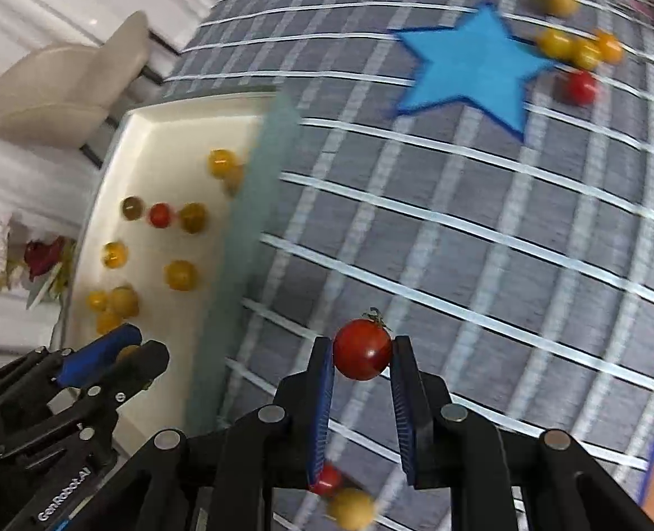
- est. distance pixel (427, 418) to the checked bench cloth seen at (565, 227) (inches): 5.4
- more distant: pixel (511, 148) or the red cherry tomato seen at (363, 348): pixel (511, 148)
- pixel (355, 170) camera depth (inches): 8.1
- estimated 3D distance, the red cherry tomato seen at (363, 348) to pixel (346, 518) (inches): 4.4
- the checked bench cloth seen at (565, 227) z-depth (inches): 5.8
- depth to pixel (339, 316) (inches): 7.6
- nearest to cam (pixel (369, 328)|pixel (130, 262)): pixel (369, 328)
